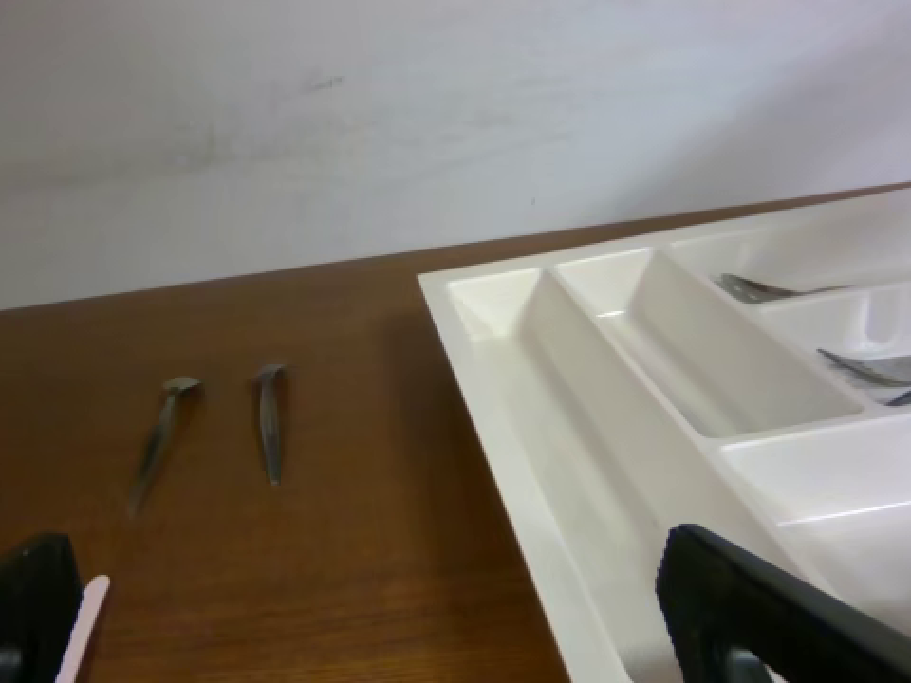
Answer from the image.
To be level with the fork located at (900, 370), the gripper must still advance 10in.
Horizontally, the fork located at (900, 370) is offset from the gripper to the right.
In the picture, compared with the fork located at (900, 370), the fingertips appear lower.
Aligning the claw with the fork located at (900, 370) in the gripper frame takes 12in right and 4in down.
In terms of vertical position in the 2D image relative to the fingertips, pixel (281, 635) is further down.
